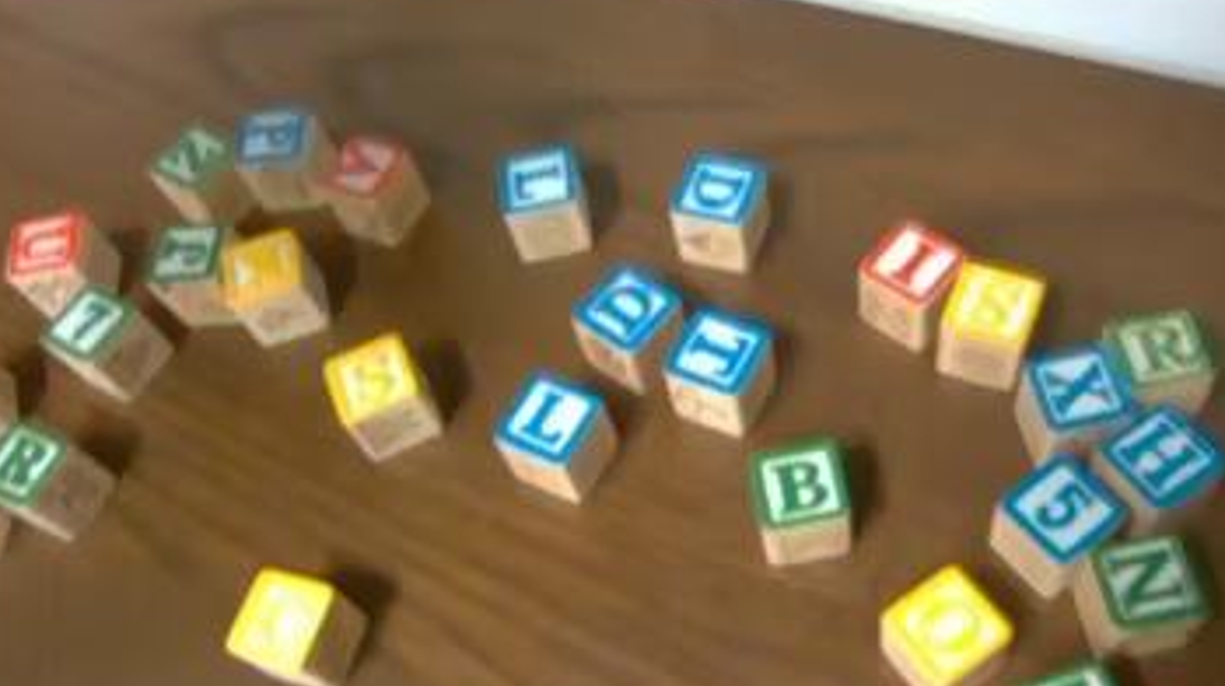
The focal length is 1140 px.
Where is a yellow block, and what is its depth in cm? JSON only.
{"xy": [943, 621], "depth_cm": 35.7}
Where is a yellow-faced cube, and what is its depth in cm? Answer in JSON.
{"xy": [299, 628], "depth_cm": 38.2}
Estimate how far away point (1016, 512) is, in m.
0.368
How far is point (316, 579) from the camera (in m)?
0.423
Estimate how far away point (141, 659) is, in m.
0.417
